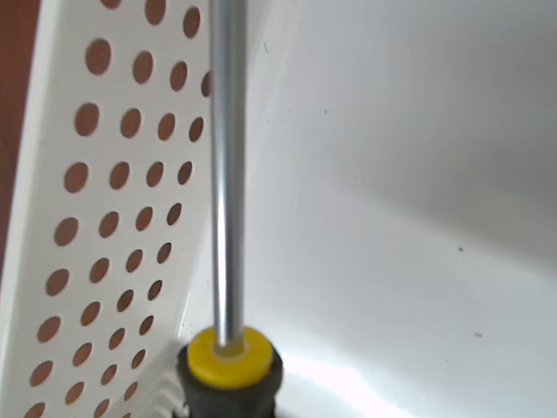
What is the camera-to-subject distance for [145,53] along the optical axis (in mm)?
129

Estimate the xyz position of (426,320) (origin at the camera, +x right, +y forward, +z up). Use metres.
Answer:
(0.045, 0.146, -0.033)

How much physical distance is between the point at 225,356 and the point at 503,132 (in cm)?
10.1

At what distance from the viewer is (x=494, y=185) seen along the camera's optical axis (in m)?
0.13

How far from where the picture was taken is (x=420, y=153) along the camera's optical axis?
0.462 feet

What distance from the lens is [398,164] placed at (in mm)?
144

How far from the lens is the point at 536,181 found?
13.0 centimetres

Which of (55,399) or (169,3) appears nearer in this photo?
(169,3)

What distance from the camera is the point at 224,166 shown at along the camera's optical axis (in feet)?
0.23

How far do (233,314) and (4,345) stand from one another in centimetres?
9.2

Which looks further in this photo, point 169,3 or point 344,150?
point 344,150

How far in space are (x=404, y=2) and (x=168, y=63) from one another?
0.07m

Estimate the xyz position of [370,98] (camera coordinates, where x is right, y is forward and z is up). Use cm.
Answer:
(2.8, 14.5, 3.2)

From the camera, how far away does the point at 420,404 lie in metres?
0.15

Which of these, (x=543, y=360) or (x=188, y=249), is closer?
(x=543, y=360)

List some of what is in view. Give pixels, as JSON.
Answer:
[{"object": "screwdriver", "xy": [229, 406]}]

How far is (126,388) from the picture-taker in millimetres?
190

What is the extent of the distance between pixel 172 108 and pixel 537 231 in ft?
0.37
